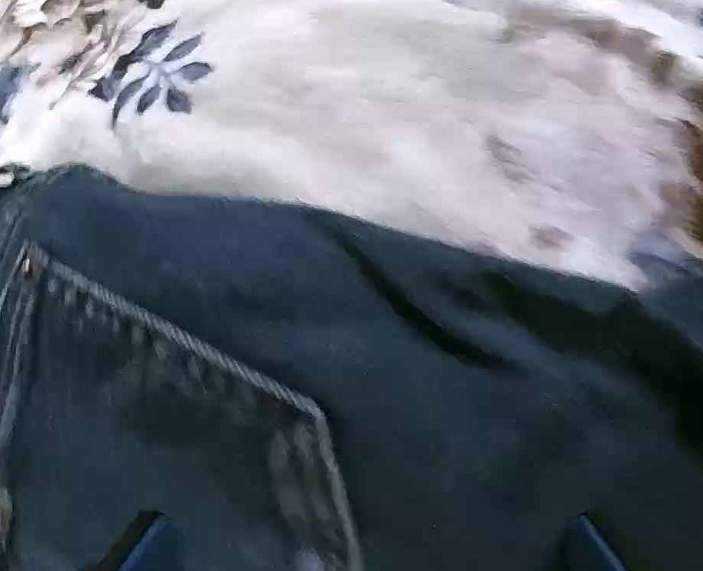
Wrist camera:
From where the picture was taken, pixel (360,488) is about 4.3 in away.
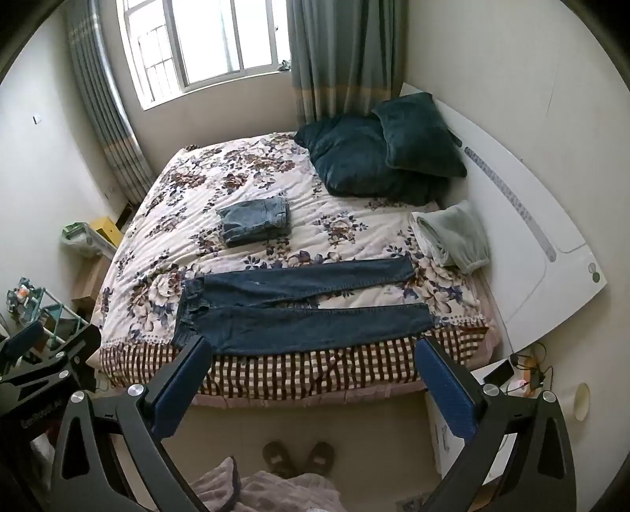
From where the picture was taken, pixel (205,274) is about 36.5 in away.
